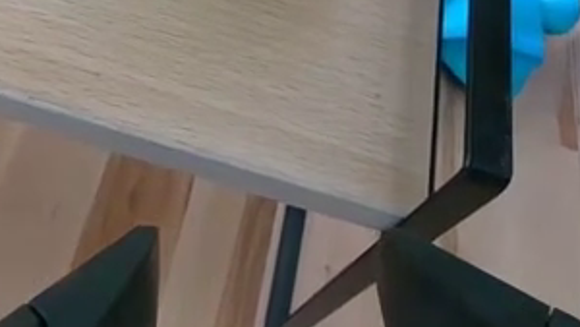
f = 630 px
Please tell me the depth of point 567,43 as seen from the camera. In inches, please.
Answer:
17.4
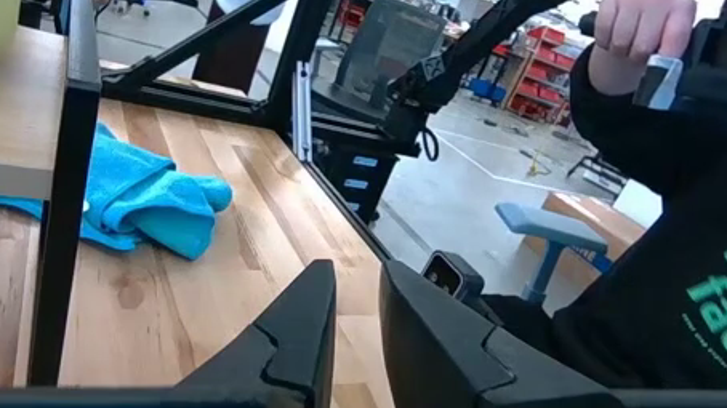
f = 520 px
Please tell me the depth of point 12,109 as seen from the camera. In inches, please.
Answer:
7.7
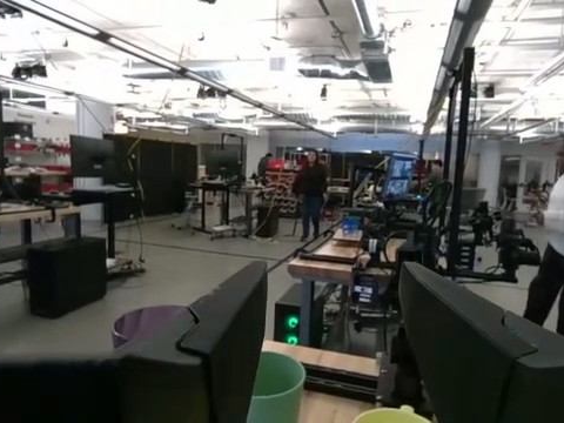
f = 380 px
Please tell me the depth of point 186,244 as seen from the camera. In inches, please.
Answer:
202.2
